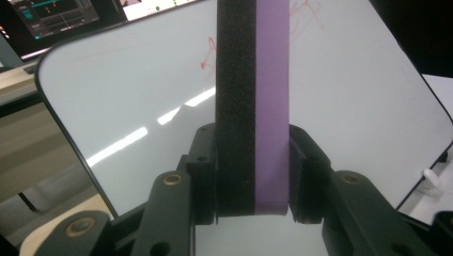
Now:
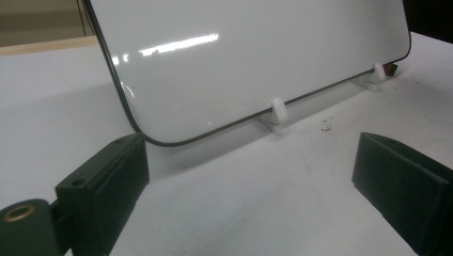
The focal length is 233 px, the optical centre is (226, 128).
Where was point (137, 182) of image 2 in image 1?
on the gripper
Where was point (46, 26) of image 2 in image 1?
hidden
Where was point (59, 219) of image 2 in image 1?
on the gripper
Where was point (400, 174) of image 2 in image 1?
on the gripper
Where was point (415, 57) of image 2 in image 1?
out of view
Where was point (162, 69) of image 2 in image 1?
out of view
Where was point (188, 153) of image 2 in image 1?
out of view
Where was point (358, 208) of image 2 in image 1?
out of view
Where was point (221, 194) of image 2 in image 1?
out of view
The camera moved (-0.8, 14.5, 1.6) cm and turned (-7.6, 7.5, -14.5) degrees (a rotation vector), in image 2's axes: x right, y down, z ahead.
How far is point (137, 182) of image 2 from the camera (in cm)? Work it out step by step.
Same point in image 1: it moves with the camera, so can't triangulate
Estimated depth ≈ 8.2 cm
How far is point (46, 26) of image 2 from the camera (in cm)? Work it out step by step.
Same point in image 1: hidden, so can't triangulate
Estimated depth ≈ 108.9 cm
